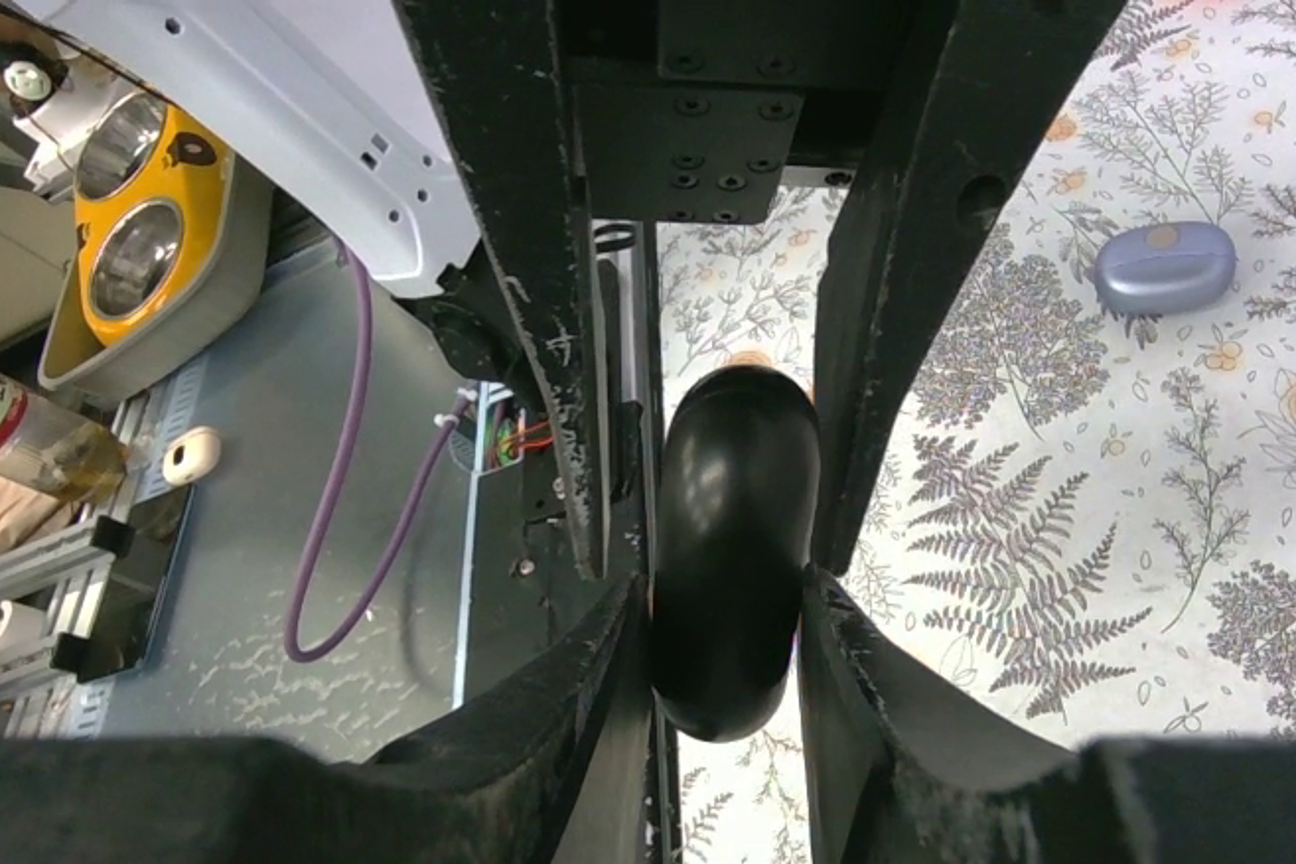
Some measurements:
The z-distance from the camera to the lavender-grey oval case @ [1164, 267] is 16.2 inches.
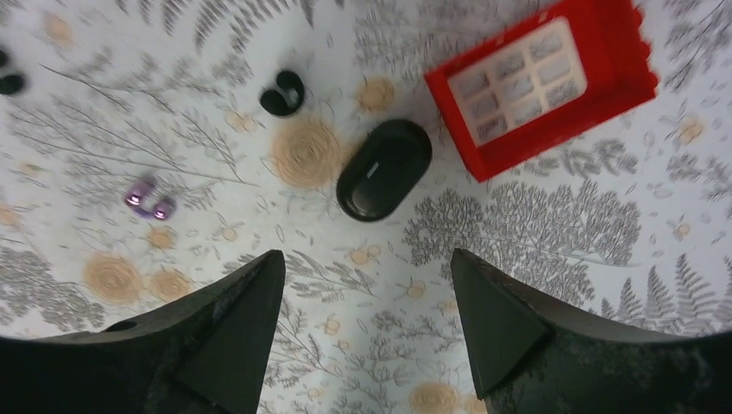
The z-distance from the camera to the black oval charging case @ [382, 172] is 8.3 inches.
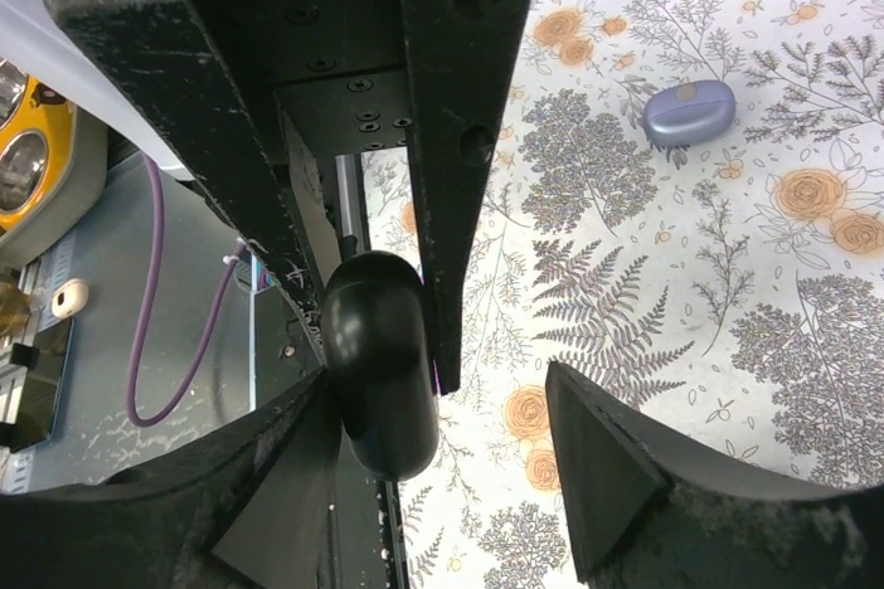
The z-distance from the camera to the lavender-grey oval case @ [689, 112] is 15.4 inches.
